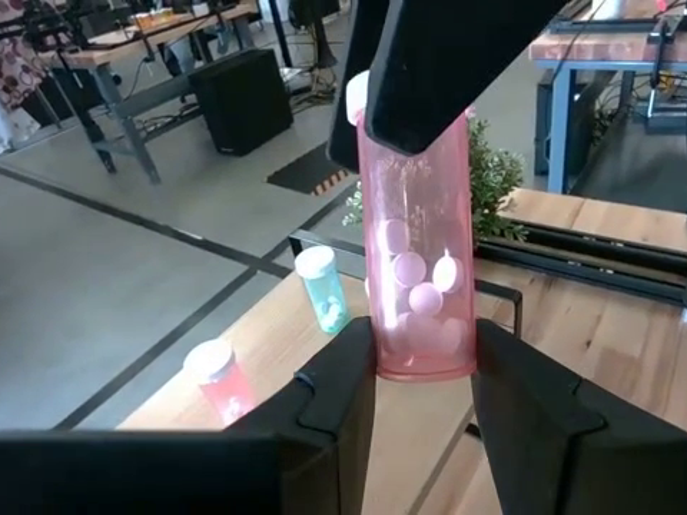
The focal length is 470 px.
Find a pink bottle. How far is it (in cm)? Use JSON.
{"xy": [415, 186], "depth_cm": 9.6}
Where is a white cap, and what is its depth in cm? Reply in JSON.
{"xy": [317, 258], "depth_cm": 31.2}
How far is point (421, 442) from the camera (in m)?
0.26
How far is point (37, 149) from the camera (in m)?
4.10
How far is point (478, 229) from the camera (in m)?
0.46
